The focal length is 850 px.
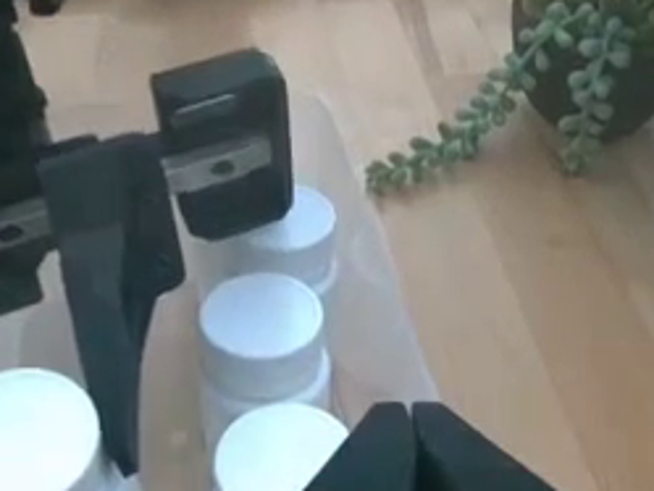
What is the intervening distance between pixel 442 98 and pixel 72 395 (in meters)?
0.343

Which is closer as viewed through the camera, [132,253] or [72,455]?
[72,455]

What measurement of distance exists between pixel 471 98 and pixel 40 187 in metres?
0.307

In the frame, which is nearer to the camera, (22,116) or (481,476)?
(481,476)

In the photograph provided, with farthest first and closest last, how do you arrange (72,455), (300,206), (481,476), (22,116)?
(300,206), (22,116), (72,455), (481,476)

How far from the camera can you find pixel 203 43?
1.744 ft

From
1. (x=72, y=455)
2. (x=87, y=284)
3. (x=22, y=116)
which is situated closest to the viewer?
(x=72, y=455)

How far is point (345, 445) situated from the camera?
0.090m

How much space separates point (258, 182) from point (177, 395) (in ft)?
0.331

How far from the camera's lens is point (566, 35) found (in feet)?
1.345

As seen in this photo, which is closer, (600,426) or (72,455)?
(72,455)

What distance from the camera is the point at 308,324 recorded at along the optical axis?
0.780 ft

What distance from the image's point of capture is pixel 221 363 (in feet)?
0.768

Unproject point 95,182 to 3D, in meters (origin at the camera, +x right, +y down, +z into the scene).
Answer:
(-0.056, -0.015, 0.210)

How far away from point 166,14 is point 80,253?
1.287ft

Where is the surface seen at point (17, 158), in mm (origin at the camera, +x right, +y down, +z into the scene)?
(-81, -22, 225)

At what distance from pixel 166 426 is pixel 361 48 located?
0.304 meters

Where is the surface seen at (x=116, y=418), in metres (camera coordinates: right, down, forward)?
(-0.047, 0.039, 0.188)

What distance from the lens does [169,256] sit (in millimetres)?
233

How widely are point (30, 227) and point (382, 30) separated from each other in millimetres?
366

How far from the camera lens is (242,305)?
24.5cm

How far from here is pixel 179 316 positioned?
0.346m

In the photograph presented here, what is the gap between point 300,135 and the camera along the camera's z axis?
1.487ft
